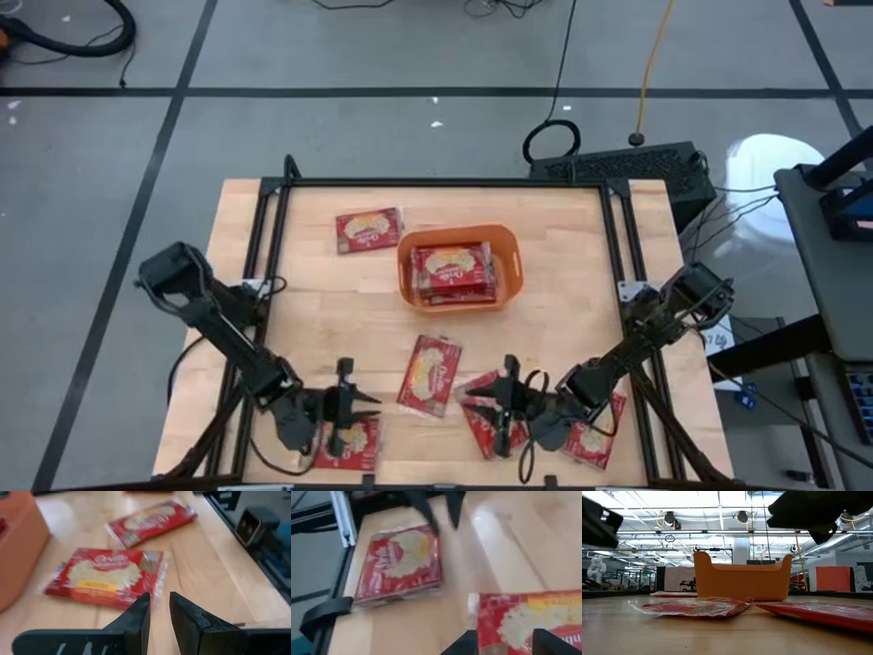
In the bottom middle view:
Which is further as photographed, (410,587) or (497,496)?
(497,496)

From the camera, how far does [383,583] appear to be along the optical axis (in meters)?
0.327

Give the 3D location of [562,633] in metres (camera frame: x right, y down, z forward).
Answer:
(0.098, 0.047, 0.207)

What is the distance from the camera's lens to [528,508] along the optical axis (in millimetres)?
409

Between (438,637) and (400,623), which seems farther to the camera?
(400,623)

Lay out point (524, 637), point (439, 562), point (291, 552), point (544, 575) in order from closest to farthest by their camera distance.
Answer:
point (524, 637)
point (544, 575)
point (439, 562)
point (291, 552)

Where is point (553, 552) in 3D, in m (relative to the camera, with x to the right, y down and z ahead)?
(0.135, -0.024, 0.313)

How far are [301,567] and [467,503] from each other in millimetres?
2067

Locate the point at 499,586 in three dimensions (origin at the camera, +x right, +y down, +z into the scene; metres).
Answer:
(0.067, 0.014, 0.292)

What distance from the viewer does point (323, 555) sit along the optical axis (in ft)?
7.673

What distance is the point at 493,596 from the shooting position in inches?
10.72

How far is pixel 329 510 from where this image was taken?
55.6 centimetres

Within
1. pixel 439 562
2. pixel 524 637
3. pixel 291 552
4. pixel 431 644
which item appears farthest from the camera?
pixel 291 552

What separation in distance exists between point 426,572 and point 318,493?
138.17 inches

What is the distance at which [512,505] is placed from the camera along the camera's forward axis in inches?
17.01

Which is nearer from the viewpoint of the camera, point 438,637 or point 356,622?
point 438,637

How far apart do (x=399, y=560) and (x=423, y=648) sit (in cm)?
13.6

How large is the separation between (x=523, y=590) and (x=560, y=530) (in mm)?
119

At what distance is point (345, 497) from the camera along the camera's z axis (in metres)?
0.482

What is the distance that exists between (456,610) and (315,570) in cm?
208.4

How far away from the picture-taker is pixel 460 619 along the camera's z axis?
0.269 m

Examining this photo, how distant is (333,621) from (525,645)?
213 mm

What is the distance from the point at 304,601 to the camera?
1.879 m
